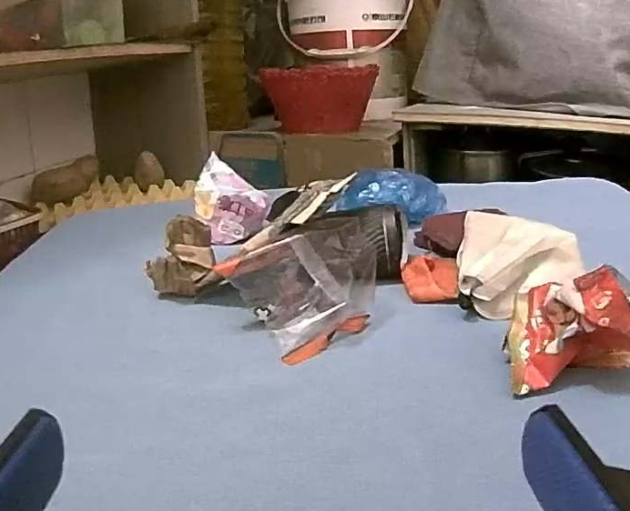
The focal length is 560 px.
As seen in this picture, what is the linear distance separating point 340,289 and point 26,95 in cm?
83.0

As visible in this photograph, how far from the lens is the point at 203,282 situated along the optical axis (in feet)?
1.32

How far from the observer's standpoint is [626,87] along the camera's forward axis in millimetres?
895

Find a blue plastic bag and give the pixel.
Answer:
(402, 193)

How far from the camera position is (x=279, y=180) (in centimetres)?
98.9

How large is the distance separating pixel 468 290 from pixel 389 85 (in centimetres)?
93.4

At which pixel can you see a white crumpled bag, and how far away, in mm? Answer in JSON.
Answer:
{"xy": [512, 259], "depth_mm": 353}

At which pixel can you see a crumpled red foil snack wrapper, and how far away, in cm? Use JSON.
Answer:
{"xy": [580, 332], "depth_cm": 25.1}

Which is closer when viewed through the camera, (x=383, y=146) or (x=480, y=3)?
(x=383, y=146)

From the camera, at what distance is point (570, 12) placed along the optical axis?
897mm

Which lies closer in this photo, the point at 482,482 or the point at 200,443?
the point at 482,482

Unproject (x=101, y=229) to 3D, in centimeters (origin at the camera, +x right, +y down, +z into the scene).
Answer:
(-24.1, -2.9, 60.1)

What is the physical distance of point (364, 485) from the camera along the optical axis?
0.22 m

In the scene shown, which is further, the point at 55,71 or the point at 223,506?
the point at 55,71

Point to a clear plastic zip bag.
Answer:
(311,291)

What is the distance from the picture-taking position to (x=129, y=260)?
501mm

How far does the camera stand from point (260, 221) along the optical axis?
1.684ft

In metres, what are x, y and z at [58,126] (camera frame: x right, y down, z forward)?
(-0.489, -0.247, 0.976)

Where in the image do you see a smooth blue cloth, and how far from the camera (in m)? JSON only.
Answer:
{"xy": [289, 468], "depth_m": 0.232}

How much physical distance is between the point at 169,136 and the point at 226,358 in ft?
2.54

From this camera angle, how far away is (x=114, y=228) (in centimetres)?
59.7

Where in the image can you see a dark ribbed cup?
[380, 236]

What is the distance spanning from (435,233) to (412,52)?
89.7cm
